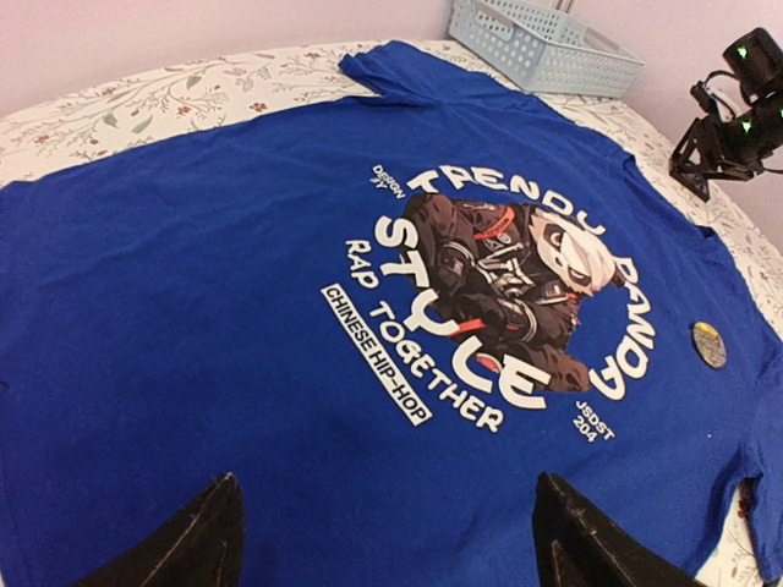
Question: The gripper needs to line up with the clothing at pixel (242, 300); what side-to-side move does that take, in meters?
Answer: 0.081 m left.

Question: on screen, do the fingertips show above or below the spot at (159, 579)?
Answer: Above.

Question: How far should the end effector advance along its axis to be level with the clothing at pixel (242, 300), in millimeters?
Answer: 134 mm.

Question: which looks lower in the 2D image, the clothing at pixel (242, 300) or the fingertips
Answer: The fingertips.

